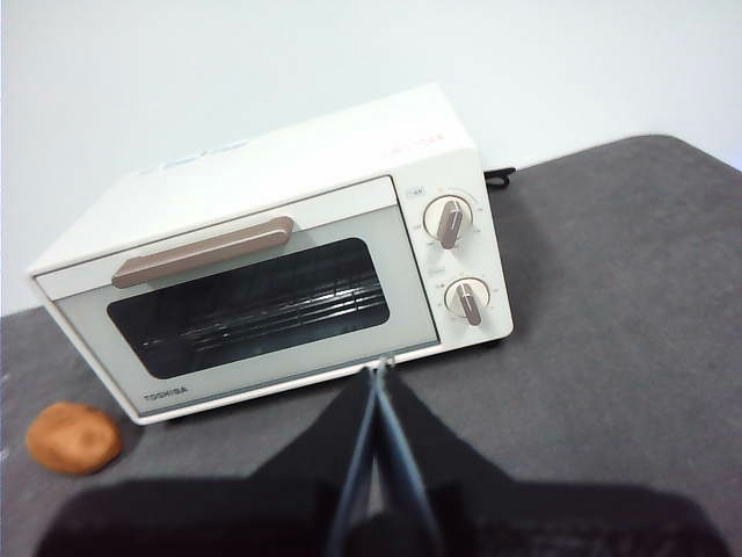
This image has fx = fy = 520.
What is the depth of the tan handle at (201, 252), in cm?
37.7
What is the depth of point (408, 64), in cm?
72.2
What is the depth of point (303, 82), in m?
0.72
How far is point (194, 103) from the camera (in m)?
0.73
